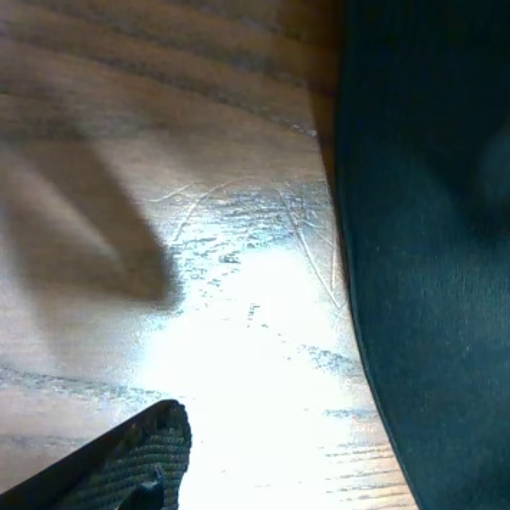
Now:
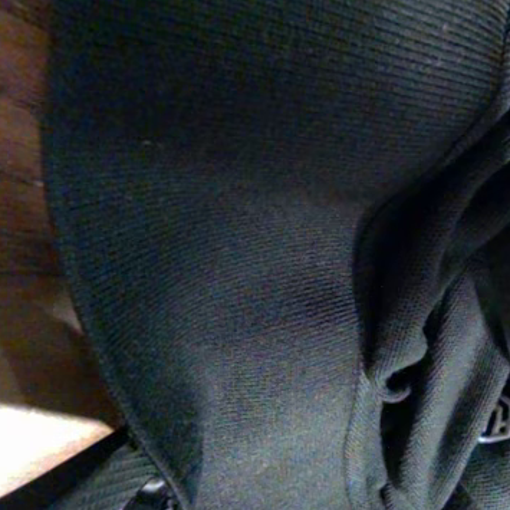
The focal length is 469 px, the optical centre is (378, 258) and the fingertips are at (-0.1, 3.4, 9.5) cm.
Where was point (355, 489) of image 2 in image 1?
out of view
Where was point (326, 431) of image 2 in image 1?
out of view
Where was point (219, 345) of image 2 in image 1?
[427, 254]
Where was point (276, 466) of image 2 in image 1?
[477, 352]
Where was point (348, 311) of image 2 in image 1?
out of view
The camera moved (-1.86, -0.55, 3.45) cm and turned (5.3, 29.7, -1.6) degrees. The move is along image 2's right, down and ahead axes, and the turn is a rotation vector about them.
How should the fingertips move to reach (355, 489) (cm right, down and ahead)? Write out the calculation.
In image 1: out of view, so can't triangulate
Estimated depth ≈ 12.5 cm
Right of the camera = (x - centre x) · depth / focal length = (355 - 378) · 12.5 / 469 = -0.6 cm
Down from the camera = (y - centre y) · depth / focal length = (489 - 258) · 12.5 / 469 = 6.2 cm
Offset = (right, down, depth) - fingertips = (-0.6, 6.2, 12.5) - (-0.1, 3.4, 9.5) = (-0.5, 2.8, 3.0) cm
Is that point where the fingertips would close? no
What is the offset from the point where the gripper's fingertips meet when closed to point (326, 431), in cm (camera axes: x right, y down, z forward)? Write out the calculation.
In image 1: out of view, so can't triangulate
Estimated depth ≈ 10.8 cm
Right of the camera = (x - centre x) · depth / focal length = (326 - 378) · 10.8 / 469 = -1.2 cm
Down from the camera = (y - centre y) · depth / focal length = (431 - 258) · 10.8 / 469 = 4.0 cm
Offset = (right, down, depth) - fingertips = (-1.2, 4.0, 10.8) - (-0.1, 3.4, 9.5) = (-1.1, 0.6, 1.3) cm
Is that point where the fingertips would close? maybe
